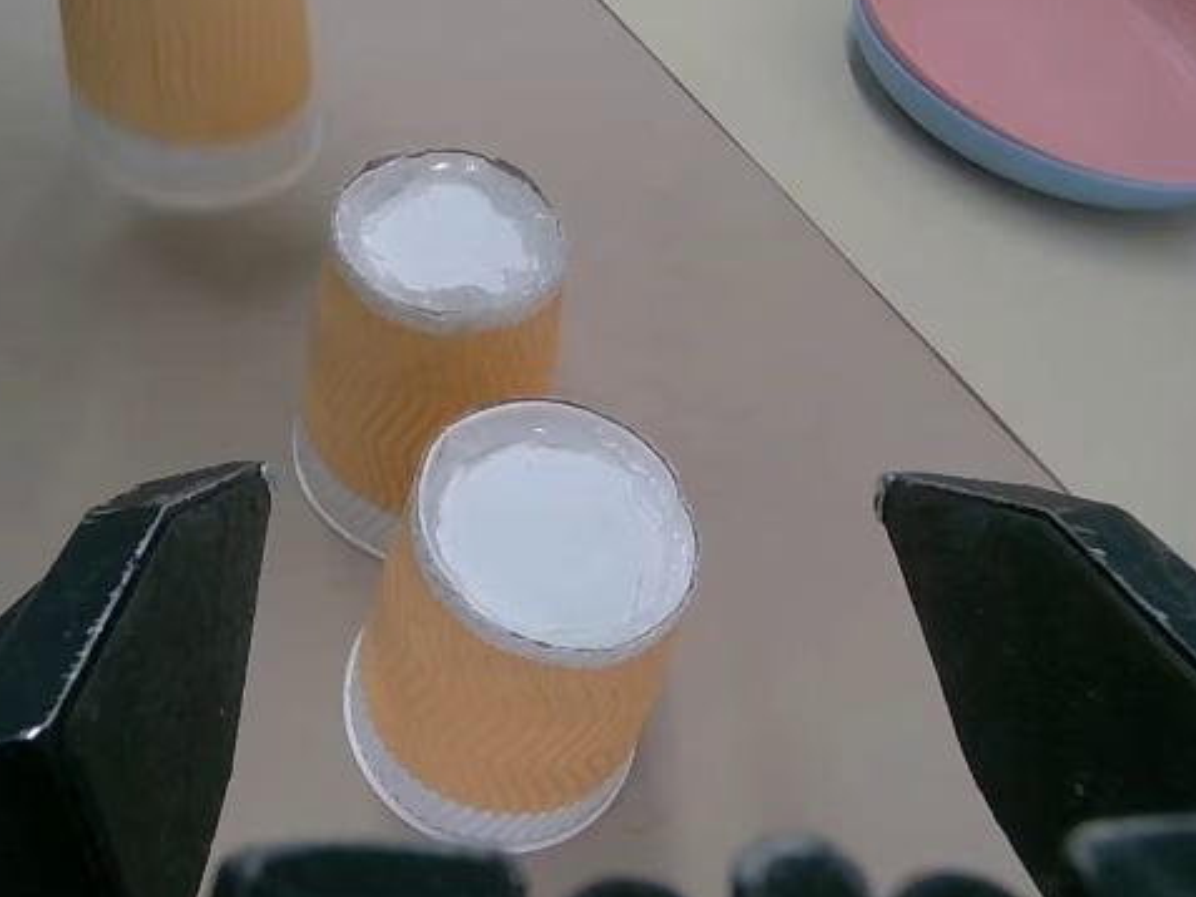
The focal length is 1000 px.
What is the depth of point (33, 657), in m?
0.06
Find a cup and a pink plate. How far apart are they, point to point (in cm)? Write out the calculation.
Cup: pixel (507, 665), depth ≈ 16.8 cm
Pink plate: pixel (1036, 26), depth ≈ 47.0 cm
Offset across the image ≈ 34.5 cm
Depth offset = 47.0 - 16.8 = 30.2 cm
Distance = sqrt(offset across the image^2 + depth offset^2) = sqrt(34.5^2 + 30.2^2) = 45.9 cm
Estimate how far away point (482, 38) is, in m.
0.41
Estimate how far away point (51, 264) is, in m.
0.29
